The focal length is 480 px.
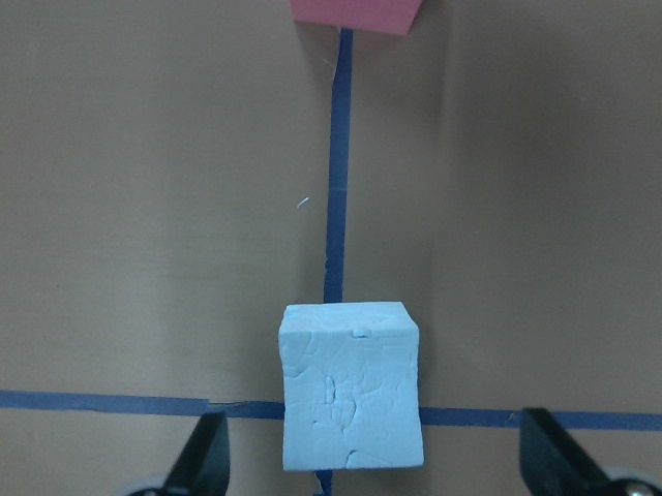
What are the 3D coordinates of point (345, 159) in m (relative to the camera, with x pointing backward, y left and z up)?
(-0.235, -0.006, 0.044)

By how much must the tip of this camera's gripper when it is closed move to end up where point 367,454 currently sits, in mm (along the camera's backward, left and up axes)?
(-33, -1, -25)

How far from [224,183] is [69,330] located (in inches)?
4.29

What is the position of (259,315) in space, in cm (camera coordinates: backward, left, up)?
(-24.3, 3.8, -3.3)

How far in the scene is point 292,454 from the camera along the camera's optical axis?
19.2cm

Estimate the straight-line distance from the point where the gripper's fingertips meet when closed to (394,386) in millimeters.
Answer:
33

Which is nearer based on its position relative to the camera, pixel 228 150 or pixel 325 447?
pixel 325 447

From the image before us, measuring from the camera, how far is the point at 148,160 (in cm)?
23.4

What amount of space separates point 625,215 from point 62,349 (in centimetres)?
29.2

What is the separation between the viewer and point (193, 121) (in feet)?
0.763

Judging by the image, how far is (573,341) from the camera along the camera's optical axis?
9.69 inches

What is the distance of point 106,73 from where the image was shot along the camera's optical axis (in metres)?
0.230

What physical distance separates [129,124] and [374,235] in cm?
13.1

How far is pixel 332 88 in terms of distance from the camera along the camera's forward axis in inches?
9.12

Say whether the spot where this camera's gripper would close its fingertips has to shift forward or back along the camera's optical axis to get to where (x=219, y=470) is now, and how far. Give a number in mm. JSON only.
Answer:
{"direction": "back", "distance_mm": 24}

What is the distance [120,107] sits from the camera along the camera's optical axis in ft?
0.760

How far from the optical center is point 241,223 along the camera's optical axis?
238 mm

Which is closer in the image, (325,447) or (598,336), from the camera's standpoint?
(325,447)

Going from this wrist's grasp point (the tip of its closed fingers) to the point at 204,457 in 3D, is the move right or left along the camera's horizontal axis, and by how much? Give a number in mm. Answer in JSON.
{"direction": "left", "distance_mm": 45}

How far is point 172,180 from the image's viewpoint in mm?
235

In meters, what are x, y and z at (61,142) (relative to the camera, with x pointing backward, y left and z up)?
(-0.233, 0.132, 0.053)

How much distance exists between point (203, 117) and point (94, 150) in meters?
0.056

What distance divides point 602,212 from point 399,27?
13.5 cm

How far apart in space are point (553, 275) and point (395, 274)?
0.080 metres
